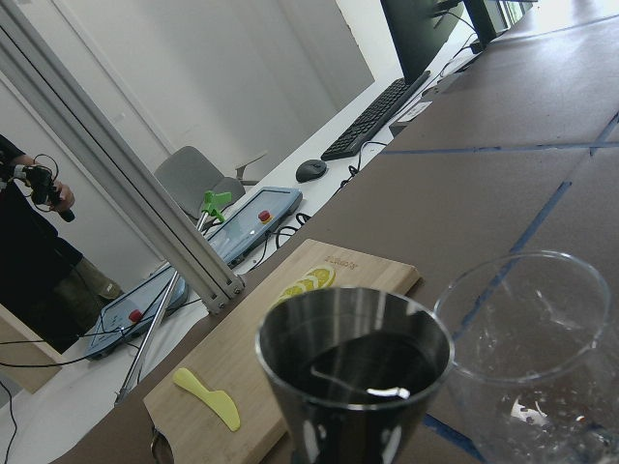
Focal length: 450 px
From the lens, the spot at (118, 49) is about 233.4 cm away.
The spot at (176, 128) lies at a distance from the spot at (1, 317) of about 166.3 cm.
The distance between the camera and the spot at (1, 317) comes out to 108.2 cm.
When the spot at (483, 75) and the spot at (176, 128) are compared by distance to the camera, the closer is the spot at (483, 75).
Measured from the camera, the farther of the spot at (105, 53) and the spot at (470, 89) is the spot at (105, 53).
